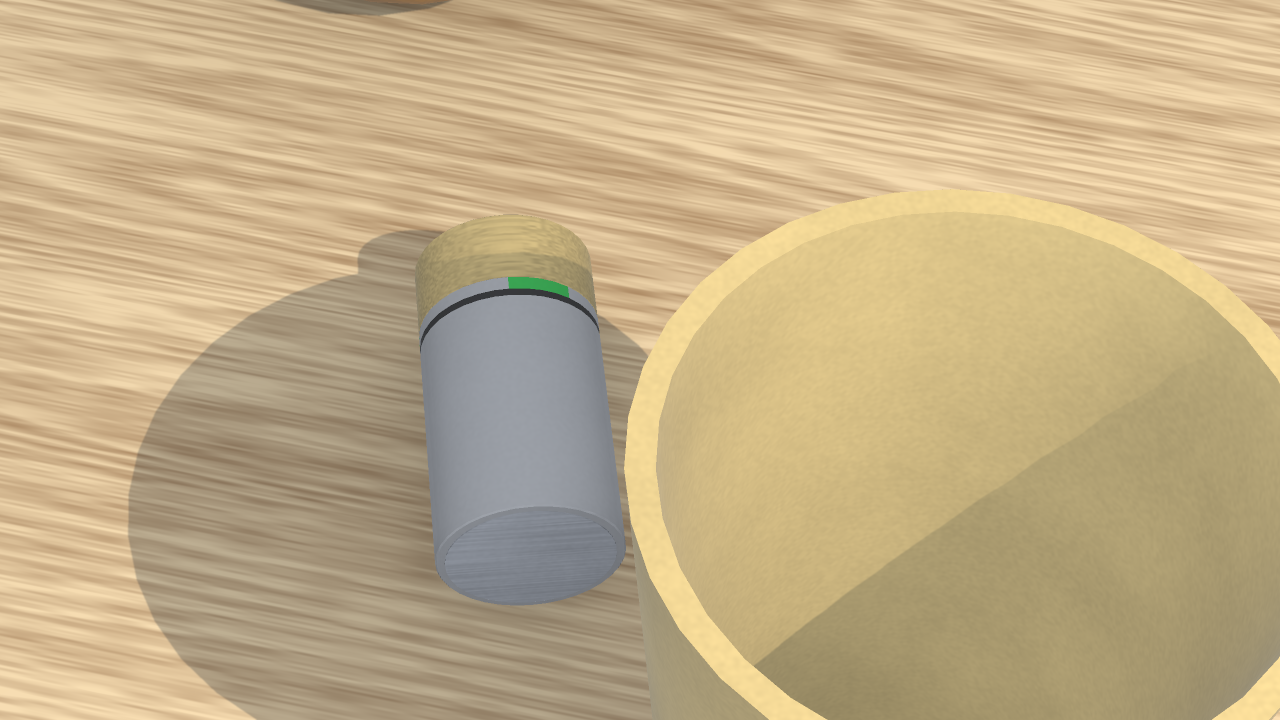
Which is more close to camera, pixel <1235, 478> or the battery at <516, 413>?
Answer:
Pixel <1235, 478> is closer.
Out of pixel <1012, 406> and pixel <75, 46>, which is closer in?
Answer:
Pixel <1012, 406> is nearer.
Tell me if pixel <497, 555> is farther away than pixel <671, 325>. Yes or no?
Answer:
yes
depth from camera for pixel <565, 629>
(Unit: centimeters)
Answer:
33.9 centimetres.
